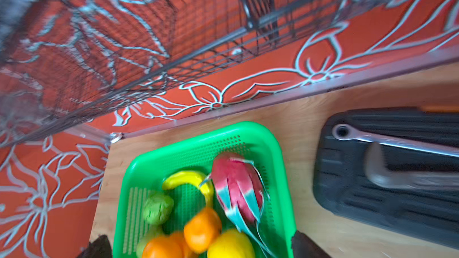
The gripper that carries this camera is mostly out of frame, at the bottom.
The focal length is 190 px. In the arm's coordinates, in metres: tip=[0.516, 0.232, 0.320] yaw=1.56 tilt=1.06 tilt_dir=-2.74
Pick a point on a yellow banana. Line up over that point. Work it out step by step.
Yellow banana: at (187, 178)
Where the gripper would land: (305, 235)
Offset right in the image ≈ -0.214 m
Offset up in the image ≈ 0.113 m
Image right, in the arm's axes = (cos(yaw), sin(yaw)) = (cos(1.56), sin(1.56)) = (0.011, 1.000)
Image up, in the arm's axes = (-sin(yaw), cos(yaw)) = (-1.000, 0.011)
Move = offset right × image right + offset up × image up = -0.214 × (0.011, 1.000) + 0.113 × (-1.000, 0.011) = (-0.115, -0.213) m
Goal = tip + move = (0.516, 0.232) + (-0.115, -0.213) = (0.401, 0.019) m
Distance to move = √((-0.115)² + (-0.213)²) = 0.242 m
Lined up to begin with (within 0.02 m)? 0.242 ≥ 0.02, so no
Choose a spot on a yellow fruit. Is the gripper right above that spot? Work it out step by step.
Yellow fruit: at (230, 257)
Where the gripper would land: (305, 235)
Offset right in the image ≈ -0.096 m
Offset up in the image ≈ -0.025 m
Image right, in the arm's axes = (cos(yaw), sin(yaw)) = (cos(1.56), sin(1.56)) = (0.011, 1.000)
Image up, in the arm's axes = (-sin(yaw), cos(yaw)) = (-1.000, 0.011)
Move = offset right × image right + offset up × image up = -0.096 × (0.011, 1.000) + (-0.025) × (-1.000, 0.011) = (0.024, -0.096) m
Goal = tip + move = (0.516, 0.232) + (0.024, -0.096) = (0.540, 0.136) m
Distance to move = √(0.024² + (-0.096)²) = 0.099 m
Lined up (within 0.02 m)? 0.099 ≥ 0.02, so no
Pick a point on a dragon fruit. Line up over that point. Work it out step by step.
Dragon fruit: at (237, 188)
Where the gripper would land: (305, 235)
Offset right in the image ≈ -0.071 m
Offset up in the image ≈ 0.067 m
Image right, in the arm's axes = (cos(yaw), sin(yaw)) = (cos(1.56), sin(1.56)) = (0.011, 1.000)
Image up, in the arm's axes = (-sin(yaw), cos(yaw)) = (-1.000, 0.011)
Move = offset right × image right + offset up × image up = -0.071 × (0.011, 1.000) + 0.067 × (-1.000, 0.011) = (-0.068, -0.070) m
Goal = tip + move = (0.516, 0.232) + (-0.068, -0.070) = (0.448, 0.162) m
Distance to move = √((-0.068)² + (-0.070)²) = 0.098 m
Lined up to begin with (within 0.02 m)? 0.098 ≥ 0.02, so no
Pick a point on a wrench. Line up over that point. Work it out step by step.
Wrench: at (407, 147)
Where the gripper would land: (305, 235)
Offset right in the image ≈ 0.141 m
Offset up in the image ≈ 0.088 m
Image right, in the arm's axes = (cos(yaw), sin(yaw)) = (cos(1.56), sin(1.56)) = (0.011, 1.000)
Image up, in the arm's axes = (-sin(yaw), cos(yaw)) = (-1.000, 0.011)
Move = offset right × image right + offset up × image up = 0.141 × (0.011, 1.000) + 0.088 × (-1.000, 0.011) = (-0.086, 0.142) m
Goal = tip + move = (0.516, 0.232) + (-0.086, 0.142) = (0.430, 0.374) m
Distance to move = √((-0.086)² + 0.142²) = 0.166 m
Lined up to begin with (within 0.02 m)? 0.166 ≥ 0.02, so no
